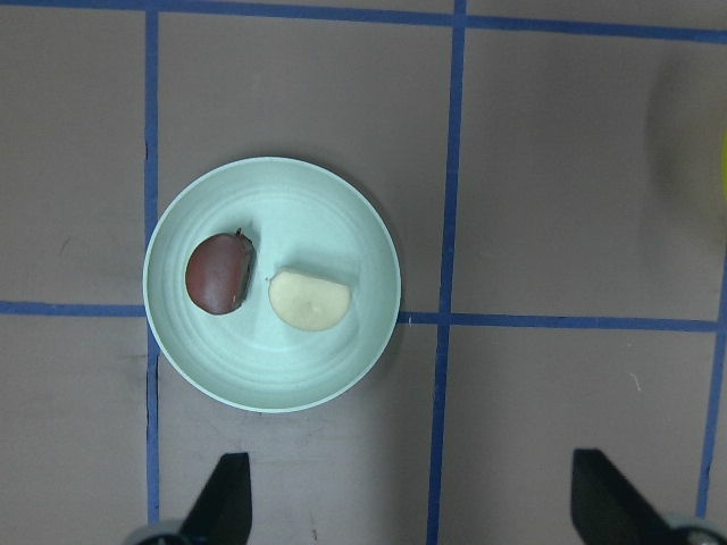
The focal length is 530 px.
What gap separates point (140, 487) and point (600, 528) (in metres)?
0.42

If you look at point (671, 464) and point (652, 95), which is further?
point (671, 464)

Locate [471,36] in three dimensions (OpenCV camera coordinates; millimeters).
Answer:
(82, -187, 417)

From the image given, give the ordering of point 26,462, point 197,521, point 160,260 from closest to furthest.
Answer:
point 197,521 < point 160,260 < point 26,462

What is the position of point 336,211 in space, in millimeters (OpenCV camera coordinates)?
(-25, -48, 423)

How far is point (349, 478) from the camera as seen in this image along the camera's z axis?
0.46 m

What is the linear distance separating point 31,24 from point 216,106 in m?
0.15

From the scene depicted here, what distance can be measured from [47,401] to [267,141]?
0.933 ft

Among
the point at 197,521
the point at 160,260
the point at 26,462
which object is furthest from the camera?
the point at 26,462

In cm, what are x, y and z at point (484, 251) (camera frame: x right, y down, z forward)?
(9.6, -1.7, 43.7)

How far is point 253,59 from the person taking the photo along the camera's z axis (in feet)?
1.36

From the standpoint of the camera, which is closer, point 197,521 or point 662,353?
point 197,521

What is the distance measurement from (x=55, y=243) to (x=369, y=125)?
271 millimetres

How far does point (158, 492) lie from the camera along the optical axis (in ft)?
1.48

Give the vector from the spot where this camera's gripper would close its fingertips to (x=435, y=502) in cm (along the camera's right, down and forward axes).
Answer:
(4.7, 14.4, 29.9)

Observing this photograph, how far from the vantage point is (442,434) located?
45.4 cm

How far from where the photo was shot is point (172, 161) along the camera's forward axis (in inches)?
16.53

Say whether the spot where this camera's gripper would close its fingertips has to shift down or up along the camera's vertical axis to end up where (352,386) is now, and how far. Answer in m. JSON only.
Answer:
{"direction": "down", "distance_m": 0.039}

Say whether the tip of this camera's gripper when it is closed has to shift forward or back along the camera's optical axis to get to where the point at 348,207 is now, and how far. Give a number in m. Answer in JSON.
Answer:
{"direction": "forward", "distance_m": 0.256}

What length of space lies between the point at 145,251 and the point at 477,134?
28.5 cm

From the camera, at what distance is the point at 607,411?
0.46 meters

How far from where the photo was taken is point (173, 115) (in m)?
0.42

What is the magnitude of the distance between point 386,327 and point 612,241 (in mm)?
204

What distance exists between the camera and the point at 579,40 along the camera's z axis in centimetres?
42.1

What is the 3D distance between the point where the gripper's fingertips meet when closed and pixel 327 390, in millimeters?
272

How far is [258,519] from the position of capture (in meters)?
0.46
